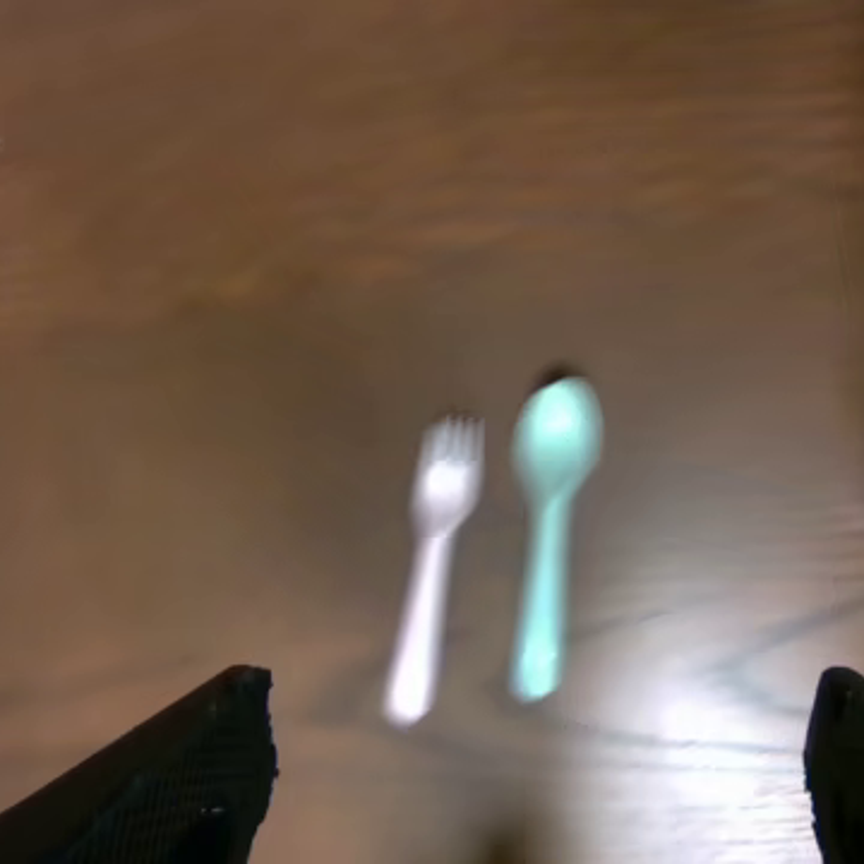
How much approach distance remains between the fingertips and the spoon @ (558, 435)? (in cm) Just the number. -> 26.4
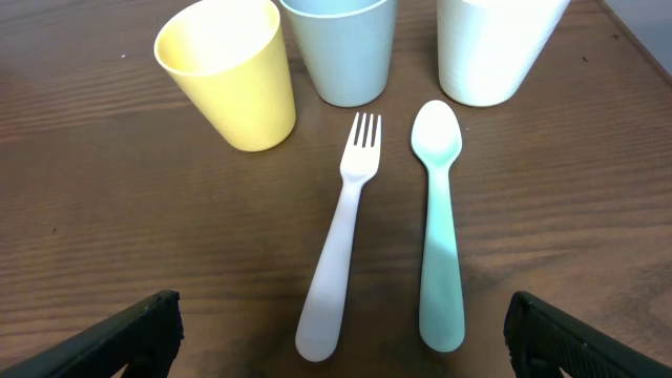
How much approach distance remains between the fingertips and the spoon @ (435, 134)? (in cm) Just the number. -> 15.8
